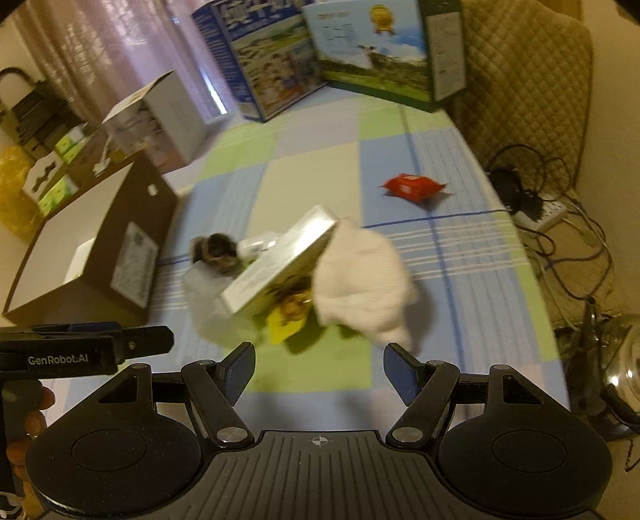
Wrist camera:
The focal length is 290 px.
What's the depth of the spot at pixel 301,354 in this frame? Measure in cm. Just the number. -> 25.6
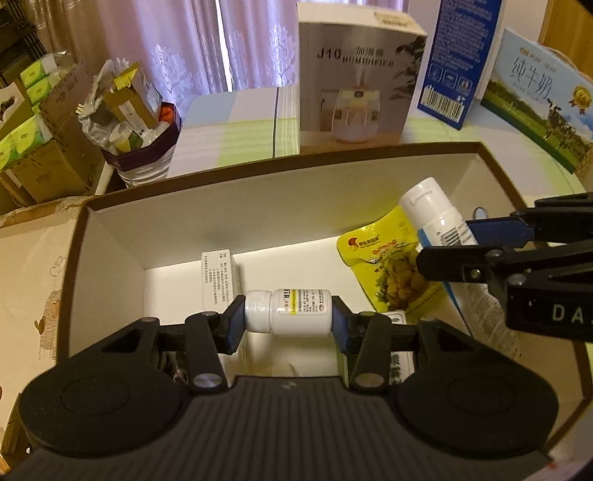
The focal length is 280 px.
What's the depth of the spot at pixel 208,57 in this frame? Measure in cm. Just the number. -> 97.6
